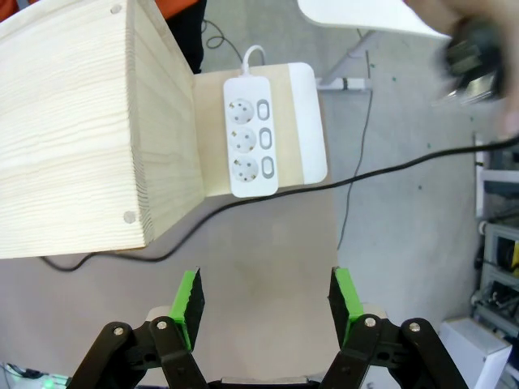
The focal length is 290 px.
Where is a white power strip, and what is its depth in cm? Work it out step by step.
Pixel: (247, 96)
Endpoints: (246, 75), (255, 196)
Apparent size = √((255 − 246)² + (196 − 75)²) = 121 px
Physical size ≈ 17.7 cm
Distance = focal length × physical size ÷ apparent size = 290 × 17.7 ÷ 121 = 42.4 cm
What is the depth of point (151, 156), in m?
0.199
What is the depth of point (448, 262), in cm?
153.4
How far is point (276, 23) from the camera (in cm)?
136.2
